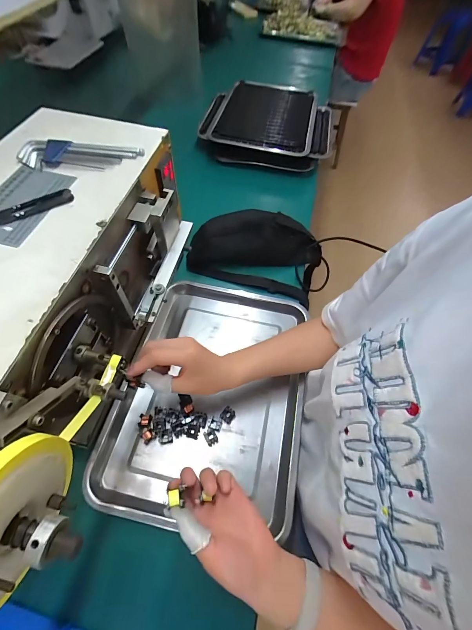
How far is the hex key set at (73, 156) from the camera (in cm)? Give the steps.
Edges: (17, 154), (144, 154)
Real size ≈ 17.4 cm
Apparent size = 144 − 17 = 127 px
Focal length ≈ 290 px
Distance from the camera = focal length × real size / apparent size = 290 × 17.4 / 127 = 39.7 cm
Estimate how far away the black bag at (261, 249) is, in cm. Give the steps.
Edges: (199, 227), (318, 266)
Real size ≈ 26.7 cm
Apparent size = √((318 − 199)² + (266 − 227)²) = 125 px
Distance from the camera = focal length × real size / apparent size = 290 × 26.7 / 125 = 61.9 cm
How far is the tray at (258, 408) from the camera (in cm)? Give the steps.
Edges: (217, 287), (171, 532)
Real size ≈ 42.7 cm
Apparent size = √((217 − 171)² + (532 − 287)²) = 249 px
Distance from the camera = focal length × real size / apparent size = 290 × 42.7 / 249 = 49.7 cm
